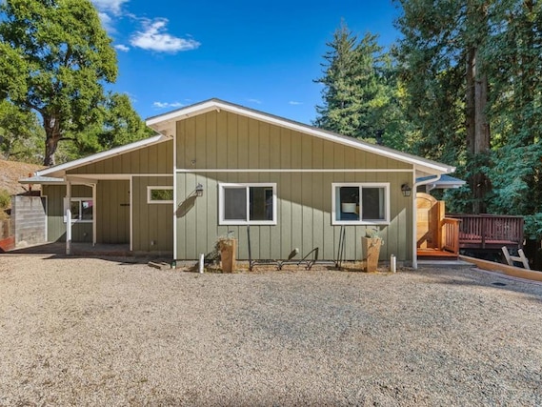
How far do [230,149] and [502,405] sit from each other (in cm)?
608

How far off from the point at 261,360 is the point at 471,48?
48.9ft

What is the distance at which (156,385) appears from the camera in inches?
97.7

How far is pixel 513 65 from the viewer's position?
33.1 ft

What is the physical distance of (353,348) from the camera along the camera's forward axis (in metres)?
3.13

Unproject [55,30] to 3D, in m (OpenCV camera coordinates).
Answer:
(-11.28, -9.02, 15.70)

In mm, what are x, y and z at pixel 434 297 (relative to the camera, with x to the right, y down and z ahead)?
(2654, 1530, 4836)

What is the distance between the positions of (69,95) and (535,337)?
2035 cm

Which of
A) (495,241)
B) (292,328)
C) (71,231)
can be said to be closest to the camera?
(292,328)

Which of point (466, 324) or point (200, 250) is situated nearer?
point (466, 324)

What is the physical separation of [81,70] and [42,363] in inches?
732

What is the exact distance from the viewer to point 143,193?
8437mm

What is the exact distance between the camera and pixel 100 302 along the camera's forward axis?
457 centimetres

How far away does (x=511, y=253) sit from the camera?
8370 millimetres

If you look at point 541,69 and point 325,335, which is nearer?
point 325,335

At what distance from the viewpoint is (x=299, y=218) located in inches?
272

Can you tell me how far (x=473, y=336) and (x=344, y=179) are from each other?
415cm

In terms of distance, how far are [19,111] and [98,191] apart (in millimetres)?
11811

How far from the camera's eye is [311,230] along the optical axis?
6.91 meters

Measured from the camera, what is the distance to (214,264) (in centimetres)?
689

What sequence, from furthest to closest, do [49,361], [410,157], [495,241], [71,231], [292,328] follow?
[71,231] > [495,241] > [410,157] > [292,328] > [49,361]

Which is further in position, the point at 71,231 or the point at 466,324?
the point at 71,231

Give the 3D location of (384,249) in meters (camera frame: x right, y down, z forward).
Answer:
(2.63, 1.06, 6.94)
